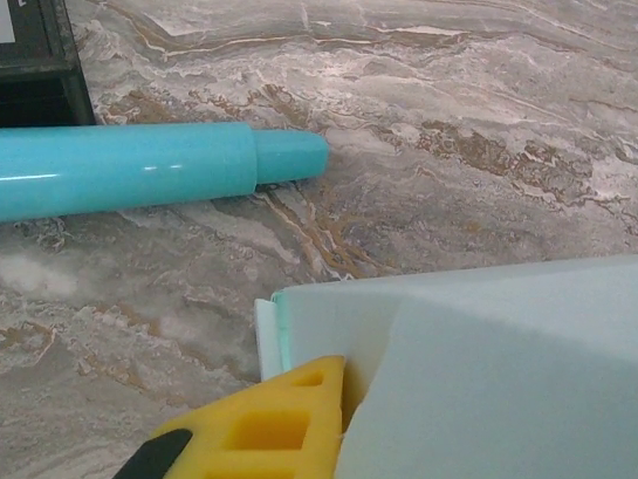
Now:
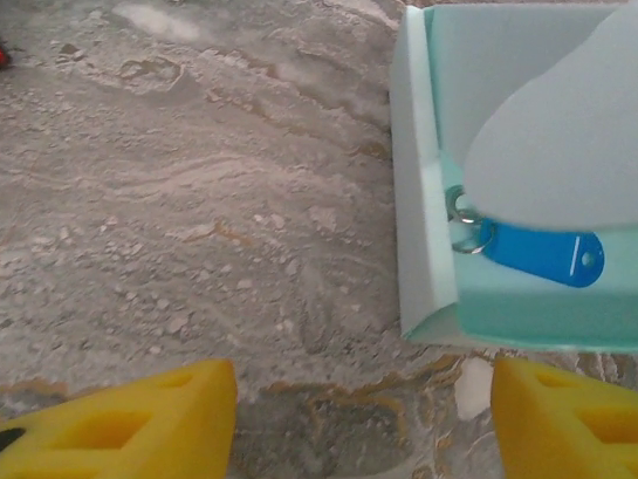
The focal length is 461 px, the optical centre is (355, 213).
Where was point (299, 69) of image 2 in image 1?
[183, 322]
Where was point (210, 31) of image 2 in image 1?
[89, 282]
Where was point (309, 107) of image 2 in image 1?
[190, 369]
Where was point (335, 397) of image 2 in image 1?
out of view
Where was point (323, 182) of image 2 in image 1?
hidden
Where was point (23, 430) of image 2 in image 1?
on the gripper
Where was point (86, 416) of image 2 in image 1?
on the gripper
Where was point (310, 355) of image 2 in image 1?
out of view
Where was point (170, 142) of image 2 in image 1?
[29, 434]
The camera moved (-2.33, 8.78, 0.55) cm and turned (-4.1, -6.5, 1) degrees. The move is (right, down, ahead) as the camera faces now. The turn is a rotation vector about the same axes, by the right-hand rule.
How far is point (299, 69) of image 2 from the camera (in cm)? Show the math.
Match in image 1: (183, 322)
Lens distortion: small
With the camera's turn undone = (183, 322) rotated by (4.1, 6.5, -1) degrees = (244, 287)
Parallax in y = 287 - 69 = 218 px
Pixels from centre = 287 - 213 = 74 px
Depth = (focal length · move down - pixels from centre · move ahead) / parallax = (461 · 8.78 - 74 · 0.55) / 218 = (4047.58 - 40.7) / 218 = 4006.88 / 218 = 18.4 cm
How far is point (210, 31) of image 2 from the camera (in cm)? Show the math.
Match in image 1: (89, 282)
Lens distortion: small
With the camera's turn undone = (89, 282) rotated by (4.1, 6.5, -1) degrees = (157, 250)
Parallax in y = 250 - 31 = 219 px
Pixels from centre = 250 - 213 = 37 px
Depth = (focal length · move down - pixels from centre · move ahead) / parallax = (461 · 8.78 - 37 · 0.55) / 219 = (4047.58 - 20.35) / 219 = 4027.23 / 219 = 18.4 cm
